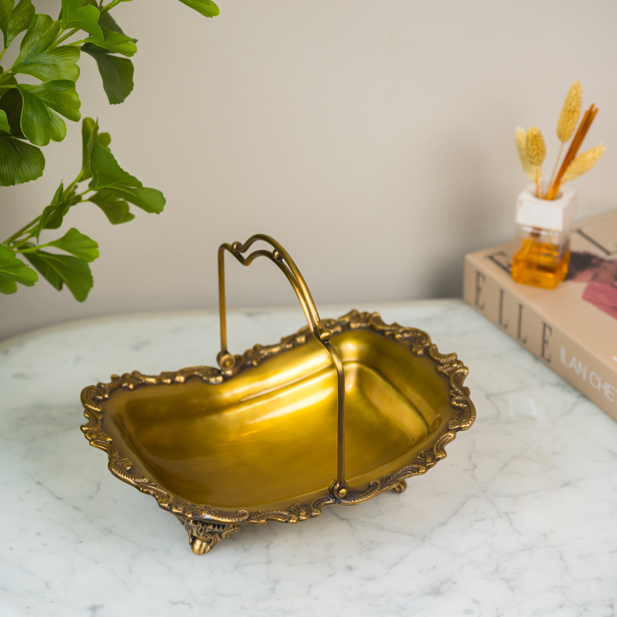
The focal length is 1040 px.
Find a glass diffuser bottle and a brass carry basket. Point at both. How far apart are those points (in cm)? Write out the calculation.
Glass diffuser bottle: pixel (543, 237), depth ≈ 92.0 cm
Brass carry basket: pixel (282, 419), depth ≈ 81.2 cm
Offset across the image ≈ 27.4 cm
Depth offset = 92.0 − 81.2 = 10.8 cm
Distance = √(offset across the image² + depth offset²) = √(27.4² + 10.8²) = 29.5 cm
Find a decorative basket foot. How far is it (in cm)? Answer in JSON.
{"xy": [206, 534], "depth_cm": 70.1}
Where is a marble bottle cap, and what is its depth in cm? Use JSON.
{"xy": [546, 209], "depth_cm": 89.1}
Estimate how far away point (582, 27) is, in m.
0.967
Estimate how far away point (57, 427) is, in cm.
83.1
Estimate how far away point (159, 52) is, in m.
0.885
